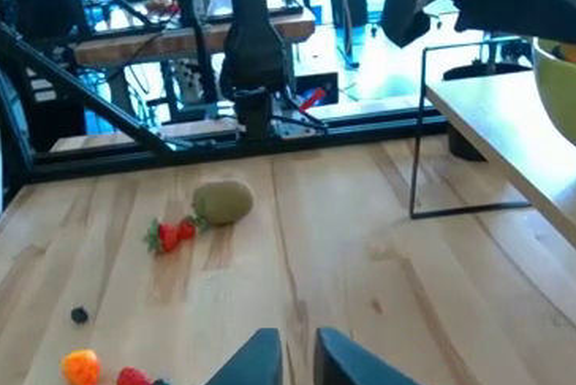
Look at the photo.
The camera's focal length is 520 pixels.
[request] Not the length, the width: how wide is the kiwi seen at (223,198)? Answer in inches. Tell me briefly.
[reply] 1.9 inches, roughly.
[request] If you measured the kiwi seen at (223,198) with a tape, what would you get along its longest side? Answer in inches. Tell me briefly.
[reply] It's about 2.8 inches long.
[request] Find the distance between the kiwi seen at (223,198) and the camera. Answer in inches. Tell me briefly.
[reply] It's about 23.6 inches away.
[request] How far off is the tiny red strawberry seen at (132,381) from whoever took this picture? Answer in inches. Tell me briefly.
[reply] It's 15.7 inches away.
